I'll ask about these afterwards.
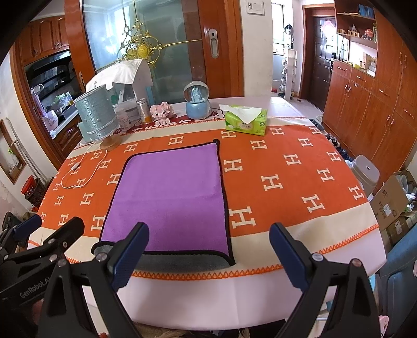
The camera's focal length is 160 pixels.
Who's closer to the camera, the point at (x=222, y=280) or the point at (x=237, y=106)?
The point at (x=222, y=280) is nearer the lens.
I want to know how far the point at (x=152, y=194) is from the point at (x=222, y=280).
Roughly 9.7 inches in a straight line.
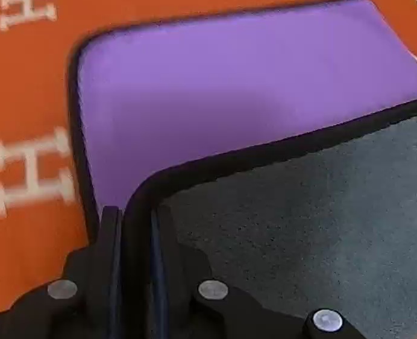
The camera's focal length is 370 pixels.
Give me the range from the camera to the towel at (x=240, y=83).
Somewhere near 9.3 inches.
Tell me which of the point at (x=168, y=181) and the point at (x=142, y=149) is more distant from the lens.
The point at (x=142, y=149), I'd say.
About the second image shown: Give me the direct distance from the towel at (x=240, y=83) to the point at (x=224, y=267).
It's about 5.3 inches.
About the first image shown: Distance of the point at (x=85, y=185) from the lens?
I'd estimate 16.3 inches.
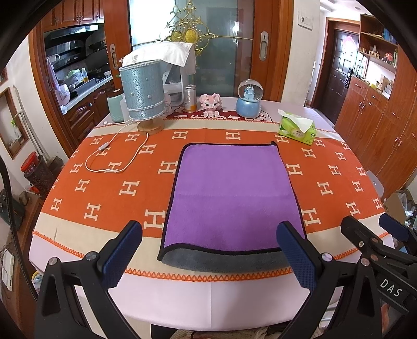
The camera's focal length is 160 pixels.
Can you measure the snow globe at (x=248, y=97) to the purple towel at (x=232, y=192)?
I'd say 15.9 inches.
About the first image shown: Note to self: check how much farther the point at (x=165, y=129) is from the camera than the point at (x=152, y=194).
Around 8.4 inches, I think.
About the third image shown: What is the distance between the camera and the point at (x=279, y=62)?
23.2 inches.
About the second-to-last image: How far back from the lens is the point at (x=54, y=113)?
Approximately 8.2 inches.
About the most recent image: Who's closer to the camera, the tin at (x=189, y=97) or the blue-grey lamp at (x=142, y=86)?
The nearer one is the blue-grey lamp.
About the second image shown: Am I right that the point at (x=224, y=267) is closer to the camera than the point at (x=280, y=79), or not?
Yes
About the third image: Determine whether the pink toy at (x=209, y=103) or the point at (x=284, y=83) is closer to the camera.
I'd say the pink toy at (x=209, y=103).
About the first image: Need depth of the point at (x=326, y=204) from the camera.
Looks like 11.7 inches.
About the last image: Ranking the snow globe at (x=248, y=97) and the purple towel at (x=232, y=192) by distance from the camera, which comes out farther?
The snow globe is the farther one.
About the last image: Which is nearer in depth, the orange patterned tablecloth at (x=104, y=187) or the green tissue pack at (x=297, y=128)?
The orange patterned tablecloth, by the look of it.
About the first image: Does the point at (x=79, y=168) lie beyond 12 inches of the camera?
Yes
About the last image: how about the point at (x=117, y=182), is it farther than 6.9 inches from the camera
Yes
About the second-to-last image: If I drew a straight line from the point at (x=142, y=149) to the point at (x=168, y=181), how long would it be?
About 2.9 inches apart.
